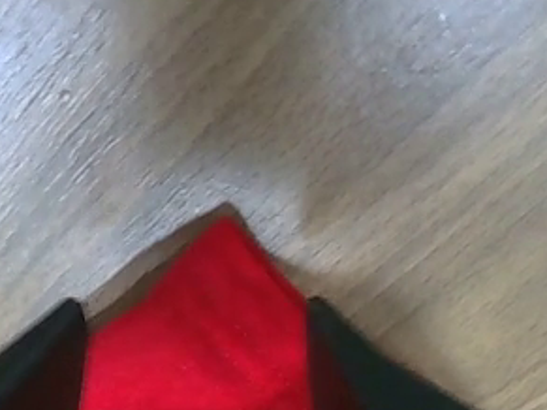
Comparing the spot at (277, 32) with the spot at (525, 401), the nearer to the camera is the spot at (277, 32).
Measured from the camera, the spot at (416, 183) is 0.158m away.
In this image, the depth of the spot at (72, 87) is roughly 0.145m.
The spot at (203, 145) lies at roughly 0.152m from the camera.
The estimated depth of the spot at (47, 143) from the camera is 0.150m.
